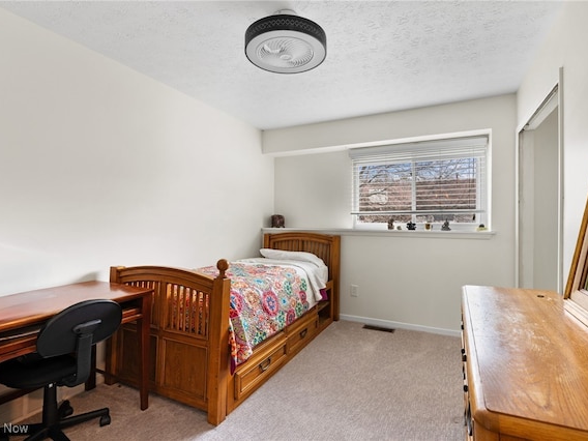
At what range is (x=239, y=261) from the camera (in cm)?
336

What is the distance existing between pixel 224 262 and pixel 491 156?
272 centimetres

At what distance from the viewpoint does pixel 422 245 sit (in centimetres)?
327

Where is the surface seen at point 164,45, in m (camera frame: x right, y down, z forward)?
(-0.87, -1.18, 2.14)

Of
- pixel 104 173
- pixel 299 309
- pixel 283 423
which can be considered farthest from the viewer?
pixel 299 309

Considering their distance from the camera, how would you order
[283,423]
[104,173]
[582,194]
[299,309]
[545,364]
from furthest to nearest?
[299,309] > [104,173] > [283,423] > [582,194] > [545,364]

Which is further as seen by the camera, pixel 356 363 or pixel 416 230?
pixel 416 230

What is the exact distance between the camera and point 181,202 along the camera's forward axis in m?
2.97

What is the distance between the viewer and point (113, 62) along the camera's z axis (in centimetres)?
237

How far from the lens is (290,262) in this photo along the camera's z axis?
328 centimetres

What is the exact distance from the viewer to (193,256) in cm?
309

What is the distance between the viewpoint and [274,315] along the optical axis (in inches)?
94.0

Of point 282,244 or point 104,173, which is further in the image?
point 282,244

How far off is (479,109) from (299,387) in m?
2.96

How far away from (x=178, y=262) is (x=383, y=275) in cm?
215

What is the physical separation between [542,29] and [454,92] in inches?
37.5

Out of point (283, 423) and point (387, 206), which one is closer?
point (283, 423)

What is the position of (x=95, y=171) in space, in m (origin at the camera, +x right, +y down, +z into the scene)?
(-1.43, -0.35, 2.30)

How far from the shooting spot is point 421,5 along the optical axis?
1682 millimetres

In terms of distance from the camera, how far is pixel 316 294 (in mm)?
3091

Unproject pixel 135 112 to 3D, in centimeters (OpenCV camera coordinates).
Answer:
(-127, -87, 255)

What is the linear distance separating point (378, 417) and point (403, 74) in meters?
2.47

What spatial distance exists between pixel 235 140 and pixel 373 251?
2028 mm
